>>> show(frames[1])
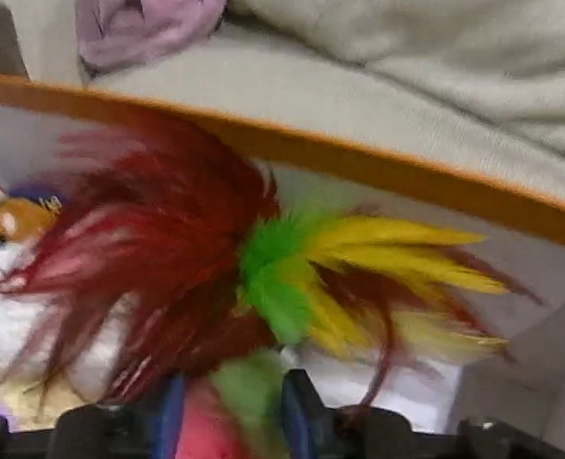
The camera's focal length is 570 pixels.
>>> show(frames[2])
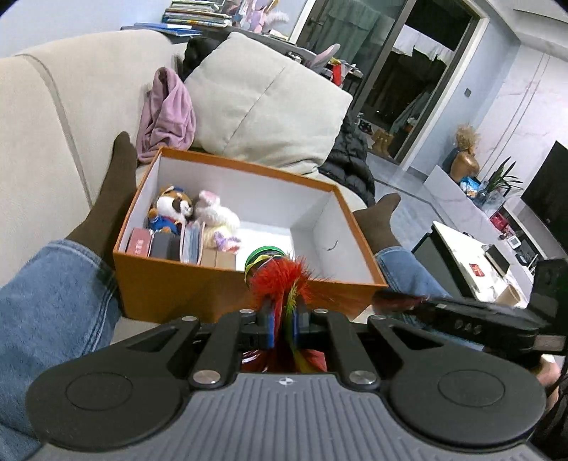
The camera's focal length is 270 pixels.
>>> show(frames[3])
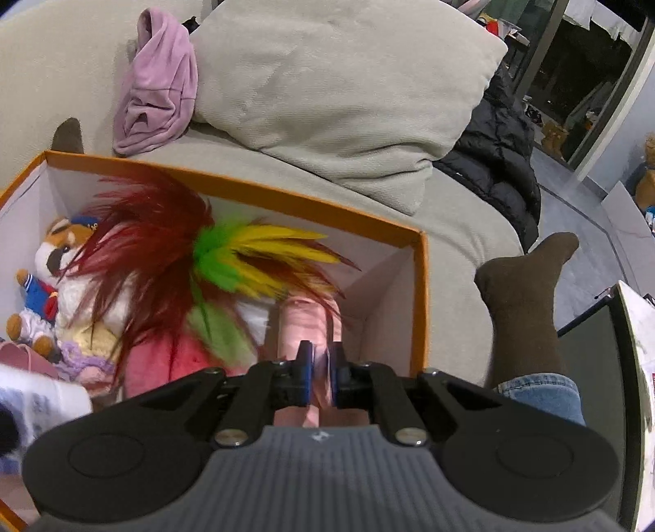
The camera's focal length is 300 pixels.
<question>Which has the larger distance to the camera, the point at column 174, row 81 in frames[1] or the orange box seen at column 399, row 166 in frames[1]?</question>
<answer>The point at column 174, row 81 in frames[1]</answer>
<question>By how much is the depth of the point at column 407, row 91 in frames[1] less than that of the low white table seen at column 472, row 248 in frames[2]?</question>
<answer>51.7cm</answer>
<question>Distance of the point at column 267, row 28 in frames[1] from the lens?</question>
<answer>~38.4cm</answer>
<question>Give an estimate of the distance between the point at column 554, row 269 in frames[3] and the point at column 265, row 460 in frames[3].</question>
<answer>~41.4cm</answer>
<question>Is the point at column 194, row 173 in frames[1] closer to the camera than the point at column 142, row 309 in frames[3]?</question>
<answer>No</answer>
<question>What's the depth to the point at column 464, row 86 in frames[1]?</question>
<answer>~31.3cm</answer>
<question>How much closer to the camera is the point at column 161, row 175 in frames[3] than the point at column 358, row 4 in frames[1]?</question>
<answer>17.4cm</answer>
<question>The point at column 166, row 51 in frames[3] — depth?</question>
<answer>~25.7cm</answer>
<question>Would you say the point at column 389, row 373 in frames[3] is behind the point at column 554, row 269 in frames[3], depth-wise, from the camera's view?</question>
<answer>No</answer>
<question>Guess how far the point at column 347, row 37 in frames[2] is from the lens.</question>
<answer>~218.6cm</answer>
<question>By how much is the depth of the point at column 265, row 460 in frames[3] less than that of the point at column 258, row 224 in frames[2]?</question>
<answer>41.2cm</answer>
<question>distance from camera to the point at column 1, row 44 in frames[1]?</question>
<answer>~35.3cm</answer>
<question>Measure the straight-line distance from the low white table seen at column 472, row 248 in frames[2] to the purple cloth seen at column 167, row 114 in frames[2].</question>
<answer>~108.3cm</answer>
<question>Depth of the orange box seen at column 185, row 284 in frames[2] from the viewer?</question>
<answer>~23.1cm</answer>
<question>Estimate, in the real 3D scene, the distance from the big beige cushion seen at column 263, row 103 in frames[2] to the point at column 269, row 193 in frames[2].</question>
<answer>~28.5cm</answer>
